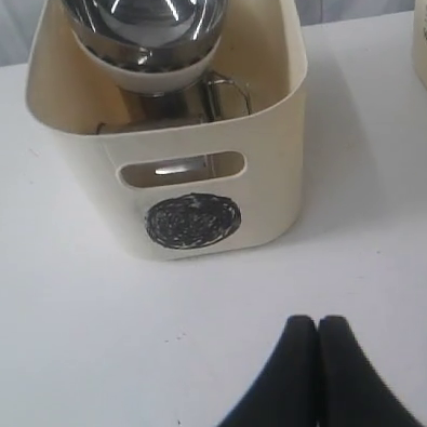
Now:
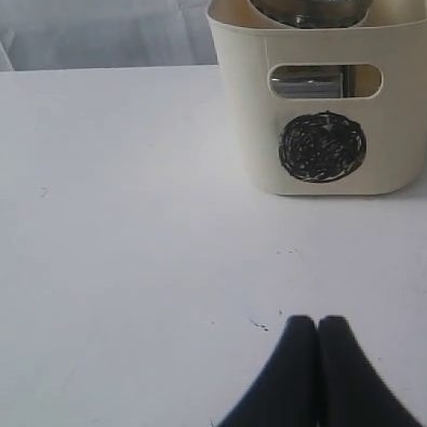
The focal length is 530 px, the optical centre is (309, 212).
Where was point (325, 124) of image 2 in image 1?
[193, 203]
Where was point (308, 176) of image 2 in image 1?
[184, 245]
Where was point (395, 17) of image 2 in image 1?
[252, 13]
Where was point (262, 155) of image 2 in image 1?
[128, 233]
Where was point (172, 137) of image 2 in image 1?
[20, 186]
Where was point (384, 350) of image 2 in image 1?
out of view
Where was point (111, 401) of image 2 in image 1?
out of view
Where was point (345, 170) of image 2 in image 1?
[222, 234]
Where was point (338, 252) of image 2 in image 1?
[229, 332]
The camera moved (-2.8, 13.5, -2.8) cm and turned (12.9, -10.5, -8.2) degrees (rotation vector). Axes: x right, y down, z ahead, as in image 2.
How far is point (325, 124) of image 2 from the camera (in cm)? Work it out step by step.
In image 1: (193, 203)
Lens distortion: small
Corrected for the turn = (193, 203) rotated by (-12.9, 10.5, 8.2) degrees = (285, 313)
Parallax in y = 313 − 124 = 189 px
Pixels from centre = 313 − 212 = 101 px
Depth = (focal length × move down − pixels from centre × move ahead) ÷ parallax = (530 × 13.5 − 101 × (-2.8)) ÷ 189 = (7155 − (-282.8)) ÷ 189 = 7437.8 ÷ 189 = 39.4 cm
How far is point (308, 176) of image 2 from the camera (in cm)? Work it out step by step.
In image 1: (184, 245)
Lens distortion: small
Corrected for the turn = (184, 245) rotated by (-12.9, 10.5, 8.2) degrees = (269, 354)
Parallax in y = 354 − 176 = 178 px
Pixels from centre = 354 − 212 = 142 px
Depth = (focal length × move down − pixels from centre × move ahead) ÷ parallax = (530 × 13.5 − 142 × (-2.8)) ÷ 178 = (7155 − (-397.6)) ÷ 178 = 7552.6 ÷ 178 = 42.4 cm
